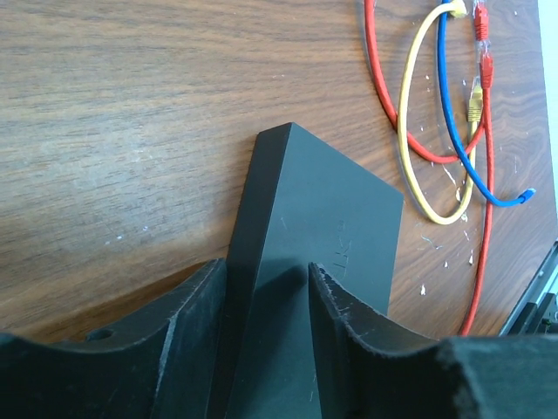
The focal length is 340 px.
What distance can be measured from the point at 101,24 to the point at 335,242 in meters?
0.131

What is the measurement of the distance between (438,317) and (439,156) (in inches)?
5.48

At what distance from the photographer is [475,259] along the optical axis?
1.153 feet

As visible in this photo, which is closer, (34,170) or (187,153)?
(34,170)

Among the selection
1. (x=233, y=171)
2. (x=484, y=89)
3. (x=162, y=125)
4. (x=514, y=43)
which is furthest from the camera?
(x=514, y=43)

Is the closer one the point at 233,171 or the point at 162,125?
the point at 162,125

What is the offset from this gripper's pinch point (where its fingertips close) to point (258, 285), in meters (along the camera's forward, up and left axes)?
(-0.013, -0.005, 0.002)

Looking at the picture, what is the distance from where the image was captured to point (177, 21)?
0.142 m

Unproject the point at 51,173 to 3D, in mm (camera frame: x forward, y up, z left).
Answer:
(112, 13, 77)

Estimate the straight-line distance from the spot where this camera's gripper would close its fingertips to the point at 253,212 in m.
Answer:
0.025

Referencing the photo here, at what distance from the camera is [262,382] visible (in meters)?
0.135

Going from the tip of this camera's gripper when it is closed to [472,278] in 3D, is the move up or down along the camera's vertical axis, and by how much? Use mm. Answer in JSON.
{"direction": "down", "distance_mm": 43}

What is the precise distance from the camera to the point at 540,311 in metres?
0.491

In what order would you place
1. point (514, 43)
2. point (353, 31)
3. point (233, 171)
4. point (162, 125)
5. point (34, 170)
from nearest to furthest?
1. point (34, 170)
2. point (162, 125)
3. point (233, 171)
4. point (353, 31)
5. point (514, 43)

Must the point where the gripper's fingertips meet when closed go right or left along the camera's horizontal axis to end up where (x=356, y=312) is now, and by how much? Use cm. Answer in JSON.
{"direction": "right", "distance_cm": 2.7}

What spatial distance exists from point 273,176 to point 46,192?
0.269ft

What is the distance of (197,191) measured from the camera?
0.481ft

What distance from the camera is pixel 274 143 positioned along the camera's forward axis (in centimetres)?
15.3

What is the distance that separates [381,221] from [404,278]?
8.7 cm

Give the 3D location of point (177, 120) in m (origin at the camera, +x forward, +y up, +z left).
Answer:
(0.141, 0.038, 0.045)

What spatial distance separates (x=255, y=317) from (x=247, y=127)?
0.088 meters

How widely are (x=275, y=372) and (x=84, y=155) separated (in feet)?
0.364

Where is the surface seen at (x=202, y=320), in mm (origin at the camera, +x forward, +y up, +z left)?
(100, -32, 24)

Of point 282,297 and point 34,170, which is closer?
point 34,170

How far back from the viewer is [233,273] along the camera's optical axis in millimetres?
147

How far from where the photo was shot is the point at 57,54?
0.114 metres

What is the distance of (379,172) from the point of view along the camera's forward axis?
238mm
